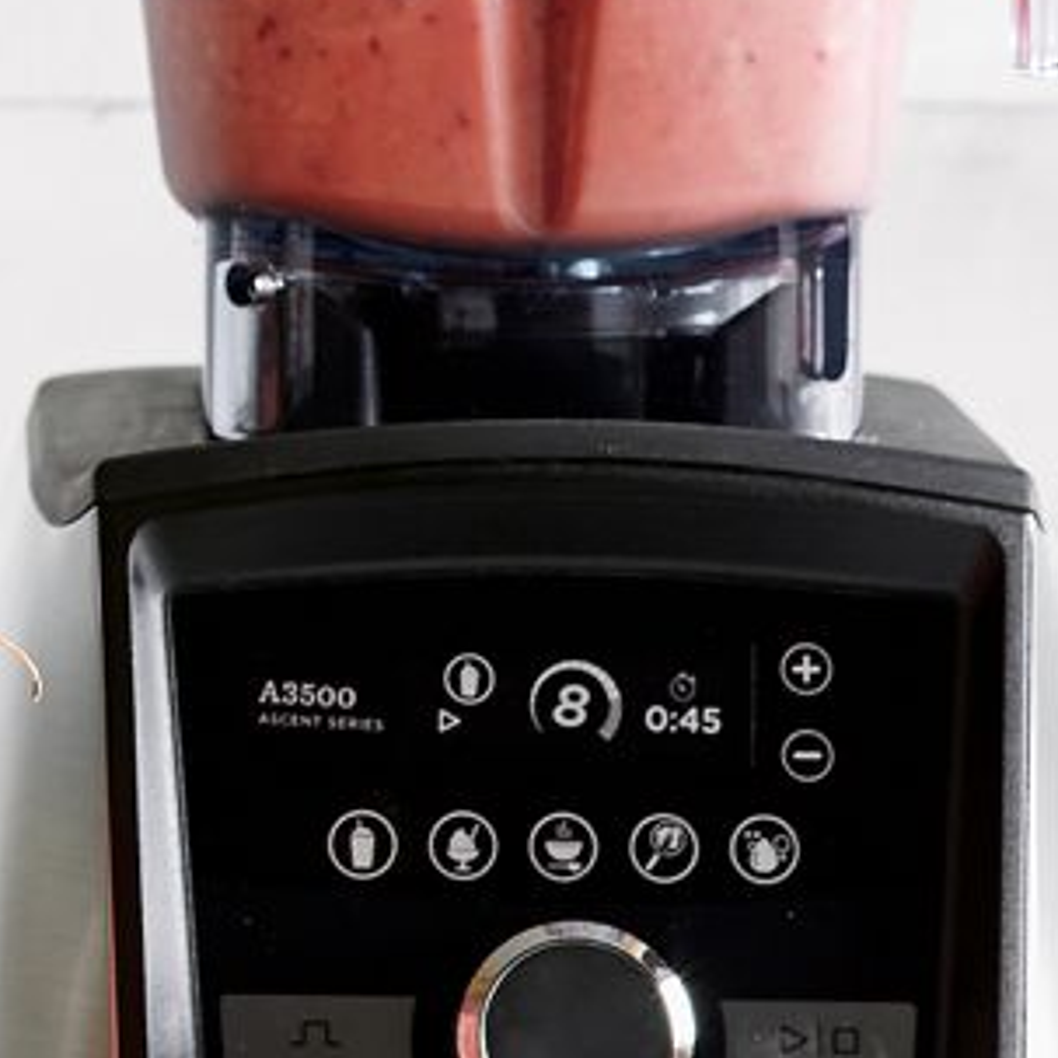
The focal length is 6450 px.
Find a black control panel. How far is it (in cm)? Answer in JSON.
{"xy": [570, 902], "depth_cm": 102.2}
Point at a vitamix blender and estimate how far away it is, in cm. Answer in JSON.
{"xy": [556, 267], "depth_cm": 107.2}
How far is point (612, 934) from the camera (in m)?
1.019
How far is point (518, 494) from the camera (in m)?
1.020
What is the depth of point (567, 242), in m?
1.071
